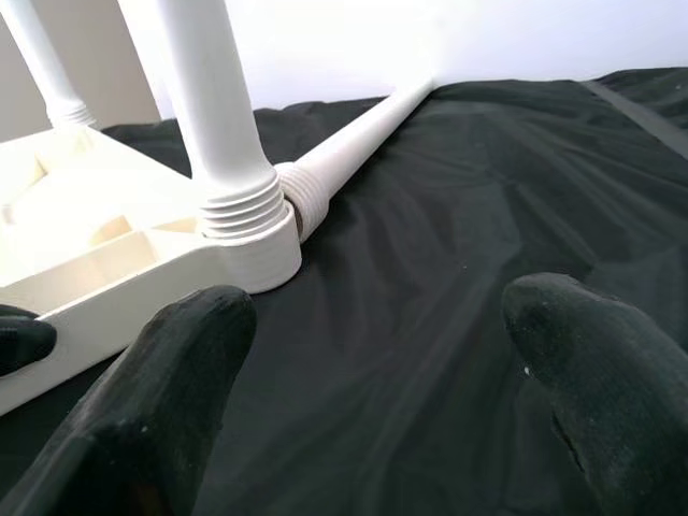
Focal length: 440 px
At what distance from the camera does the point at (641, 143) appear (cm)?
31.2
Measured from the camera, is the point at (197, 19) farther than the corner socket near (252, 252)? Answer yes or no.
No
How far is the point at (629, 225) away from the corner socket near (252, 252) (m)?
0.202
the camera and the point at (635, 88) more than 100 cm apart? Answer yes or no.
No
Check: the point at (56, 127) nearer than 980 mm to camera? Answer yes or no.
Yes
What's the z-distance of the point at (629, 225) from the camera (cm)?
23.1
